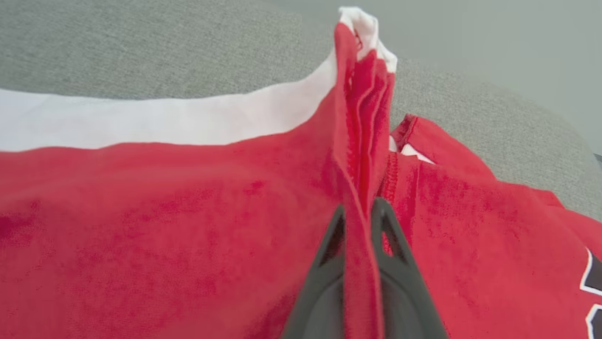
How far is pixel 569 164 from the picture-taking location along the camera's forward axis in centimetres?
29.4

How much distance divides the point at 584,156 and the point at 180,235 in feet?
1.175

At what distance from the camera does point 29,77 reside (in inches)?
8.06

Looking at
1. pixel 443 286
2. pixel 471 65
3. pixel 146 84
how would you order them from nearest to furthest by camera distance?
pixel 443 286 → pixel 146 84 → pixel 471 65

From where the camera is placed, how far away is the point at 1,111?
19.0 cm

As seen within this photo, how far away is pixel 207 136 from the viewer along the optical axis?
0.199 m

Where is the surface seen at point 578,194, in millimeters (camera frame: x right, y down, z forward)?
(228, 20, 272)

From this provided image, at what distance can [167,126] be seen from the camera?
0.201m

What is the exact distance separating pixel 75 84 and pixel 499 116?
0.302 m

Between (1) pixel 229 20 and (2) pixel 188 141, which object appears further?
(1) pixel 229 20

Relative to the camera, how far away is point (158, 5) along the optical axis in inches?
10.39

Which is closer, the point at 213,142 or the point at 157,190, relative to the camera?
the point at 157,190

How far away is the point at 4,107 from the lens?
0.628 feet

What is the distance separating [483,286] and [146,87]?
0.209 m

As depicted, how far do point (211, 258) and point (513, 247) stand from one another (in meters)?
0.149

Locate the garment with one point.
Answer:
(99,250)

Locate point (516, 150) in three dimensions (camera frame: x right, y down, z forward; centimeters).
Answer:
(17.3, -1.6, 27.4)

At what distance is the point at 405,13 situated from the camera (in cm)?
55.1
